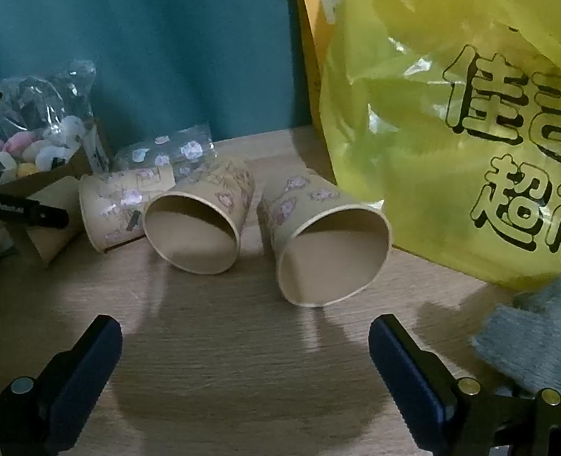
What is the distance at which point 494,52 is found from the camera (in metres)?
0.159

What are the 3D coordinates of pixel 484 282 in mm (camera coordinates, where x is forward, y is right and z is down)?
(195, 143, 38)

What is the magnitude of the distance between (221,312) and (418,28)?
229 millimetres

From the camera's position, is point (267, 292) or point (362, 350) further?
point (267, 292)

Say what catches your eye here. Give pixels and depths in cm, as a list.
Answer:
- upside-down cup [111, 212]: 24.2 cm
- table [245, 409]: 16.0 cm
- yellow plastic bag [506, 116]: 16.7 cm

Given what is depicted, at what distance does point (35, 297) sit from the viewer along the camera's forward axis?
237 mm

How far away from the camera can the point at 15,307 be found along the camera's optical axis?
0.753 feet

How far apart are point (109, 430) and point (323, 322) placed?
0.149 m

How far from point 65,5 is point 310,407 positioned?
0.486m

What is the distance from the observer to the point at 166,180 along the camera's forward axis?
26.3cm

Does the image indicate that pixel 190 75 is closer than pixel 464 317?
No

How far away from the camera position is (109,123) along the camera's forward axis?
0.391 metres

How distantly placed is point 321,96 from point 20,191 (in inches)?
13.80

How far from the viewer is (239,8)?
0.298 m

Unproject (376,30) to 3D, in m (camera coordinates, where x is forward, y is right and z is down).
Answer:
(0.183, 0.067, -0.129)

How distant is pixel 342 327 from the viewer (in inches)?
7.60

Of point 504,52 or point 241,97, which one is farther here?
point 241,97

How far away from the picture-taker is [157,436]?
148 millimetres
